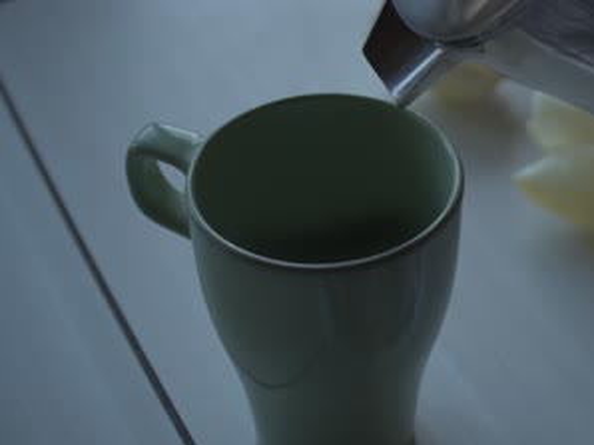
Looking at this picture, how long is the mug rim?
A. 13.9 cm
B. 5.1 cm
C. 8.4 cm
C. 8.4 cm
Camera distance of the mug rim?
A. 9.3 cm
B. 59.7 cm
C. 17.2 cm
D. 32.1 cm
B. 59.7 cm
